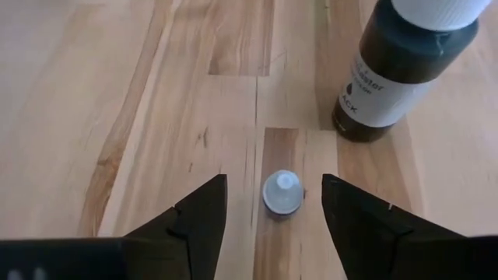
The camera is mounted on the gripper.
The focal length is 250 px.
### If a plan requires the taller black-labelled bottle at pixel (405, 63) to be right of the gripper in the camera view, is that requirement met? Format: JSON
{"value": "yes"}

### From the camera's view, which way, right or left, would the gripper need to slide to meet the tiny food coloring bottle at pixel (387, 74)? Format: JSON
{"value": "right"}

